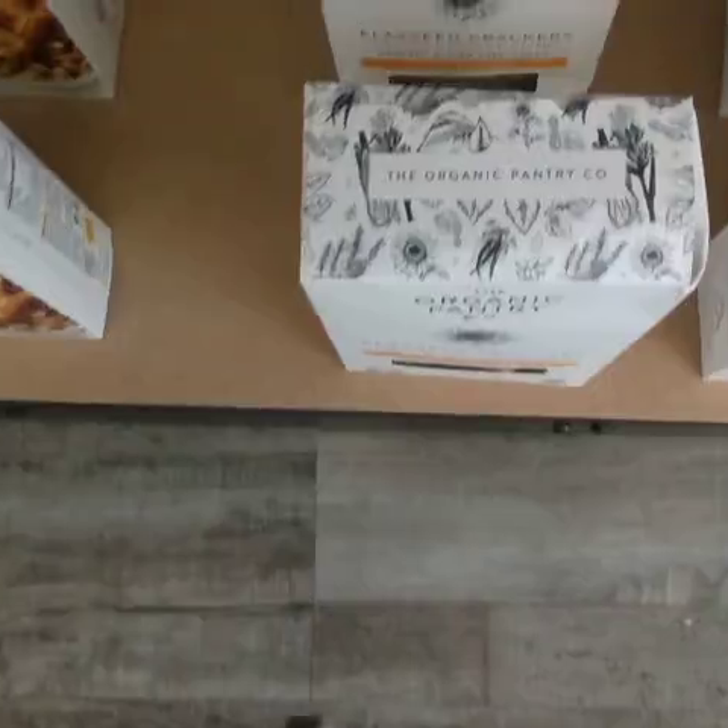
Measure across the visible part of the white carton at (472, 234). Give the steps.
Actual size ~ 12.2 cm
Opposite edges: (302, 226), (705, 246)
Size in the image = sqrt((705 - 302)**2 + (246 - 226)**2) = 403 px
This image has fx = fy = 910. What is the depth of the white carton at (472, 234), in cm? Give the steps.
Distance from the camera = focal length * actual size / size in the image = 910 * 12.2 / 403 = 27.5 cm
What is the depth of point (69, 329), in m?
0.442
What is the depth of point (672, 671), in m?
0.500
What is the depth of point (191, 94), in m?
0.483
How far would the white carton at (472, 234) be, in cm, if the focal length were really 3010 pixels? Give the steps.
Distance from the camera = focal length * actual size / size in the image = 3010 * 12.2 / 403 = 91.1 cm
